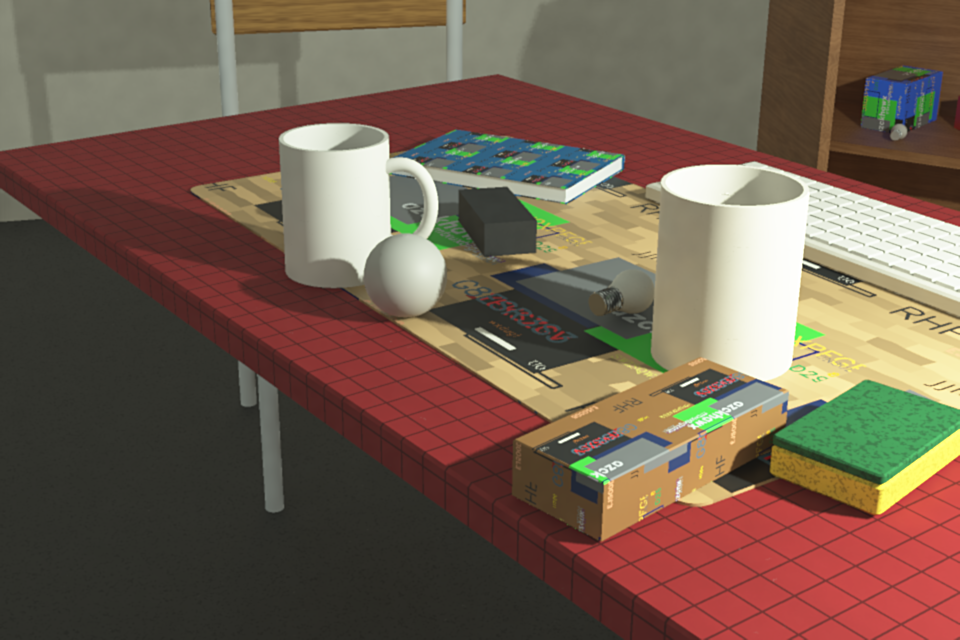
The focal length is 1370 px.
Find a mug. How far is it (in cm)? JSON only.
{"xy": [729, 268], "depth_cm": 81.2}
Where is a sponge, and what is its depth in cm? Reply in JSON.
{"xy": [868, 446], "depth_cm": 71.4}
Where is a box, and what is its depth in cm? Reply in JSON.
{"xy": [647, 446], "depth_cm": 69.3}
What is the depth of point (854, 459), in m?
0.701
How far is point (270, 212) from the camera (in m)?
1.145
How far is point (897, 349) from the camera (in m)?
0.891
